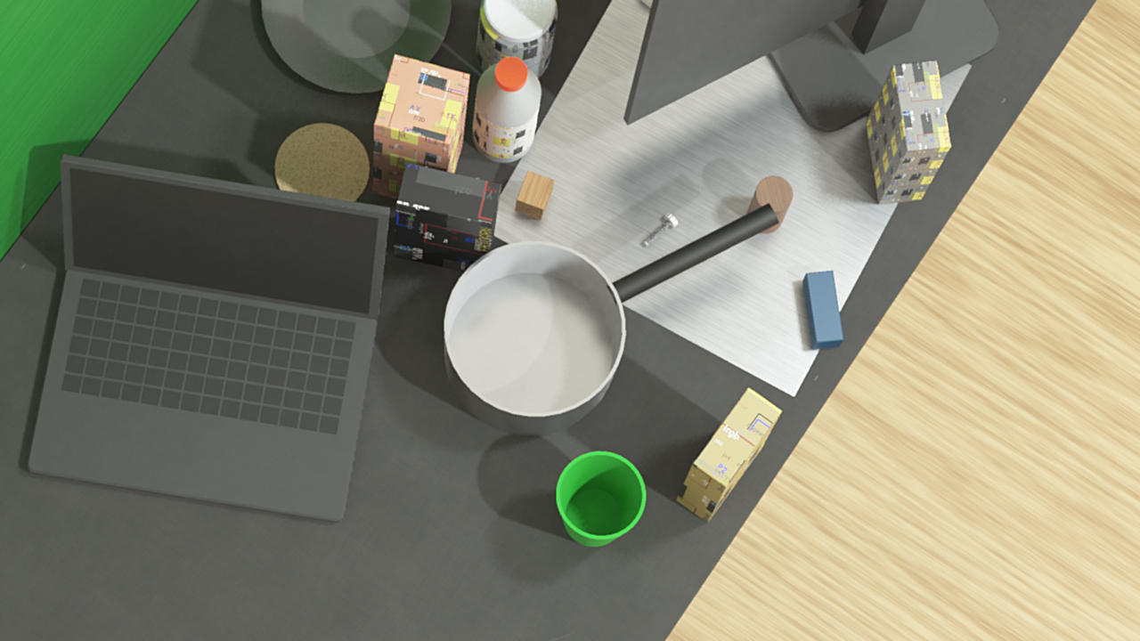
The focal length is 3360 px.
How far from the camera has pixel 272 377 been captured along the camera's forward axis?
3.200m

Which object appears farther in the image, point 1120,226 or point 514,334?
point 1120,226

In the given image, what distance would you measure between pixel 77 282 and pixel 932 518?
1308 millimetres

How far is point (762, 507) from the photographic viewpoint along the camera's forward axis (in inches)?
161.33

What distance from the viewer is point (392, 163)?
124.36 inches

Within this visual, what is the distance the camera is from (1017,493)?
412.3 cm

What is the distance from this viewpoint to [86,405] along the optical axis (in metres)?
3.183

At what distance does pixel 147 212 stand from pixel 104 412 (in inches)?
8.11

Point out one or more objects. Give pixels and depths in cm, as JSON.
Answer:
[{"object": "box", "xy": [907, 132], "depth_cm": 313.2}, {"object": "cup", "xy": [599, 498], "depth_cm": 319.9}]

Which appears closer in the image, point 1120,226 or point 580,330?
point 580,330

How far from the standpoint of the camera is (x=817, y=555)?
4.087 m

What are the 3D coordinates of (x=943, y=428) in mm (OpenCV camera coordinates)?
(460, 133, 4138)

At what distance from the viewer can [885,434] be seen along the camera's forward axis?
13.554 feet

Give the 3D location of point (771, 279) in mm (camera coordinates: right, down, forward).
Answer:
(196, -39, 3269)

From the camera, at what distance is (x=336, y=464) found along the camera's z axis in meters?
3.183

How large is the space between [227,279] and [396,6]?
1.095 ft

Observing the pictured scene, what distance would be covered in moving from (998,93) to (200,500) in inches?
34.79
